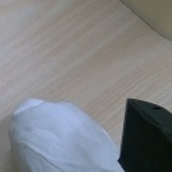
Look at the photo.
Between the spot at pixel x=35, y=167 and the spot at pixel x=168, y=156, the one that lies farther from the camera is the spot at pixel x=35, y=167.
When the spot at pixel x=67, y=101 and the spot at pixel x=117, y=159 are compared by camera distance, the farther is the spot at pixel x=67, y=101.
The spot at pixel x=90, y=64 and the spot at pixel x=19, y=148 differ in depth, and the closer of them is the spot at pixel x=19, y=148.
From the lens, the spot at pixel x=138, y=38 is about 20.1 cm away.
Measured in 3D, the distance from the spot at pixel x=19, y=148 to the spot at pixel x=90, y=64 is 8.1 cm.
